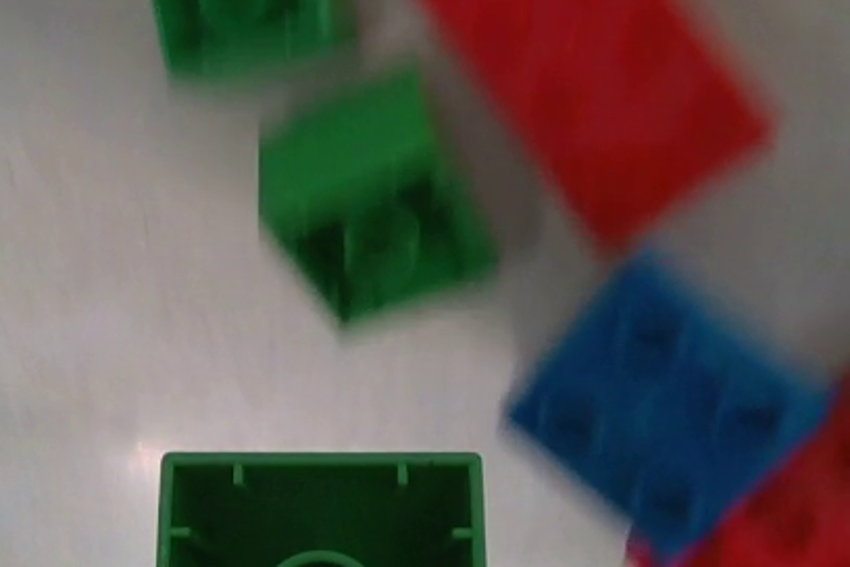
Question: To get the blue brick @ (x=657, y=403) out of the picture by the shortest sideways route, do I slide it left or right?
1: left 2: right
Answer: 2: right

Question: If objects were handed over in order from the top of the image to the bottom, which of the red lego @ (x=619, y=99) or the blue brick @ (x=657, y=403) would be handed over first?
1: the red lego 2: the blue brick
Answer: 1: the red lego

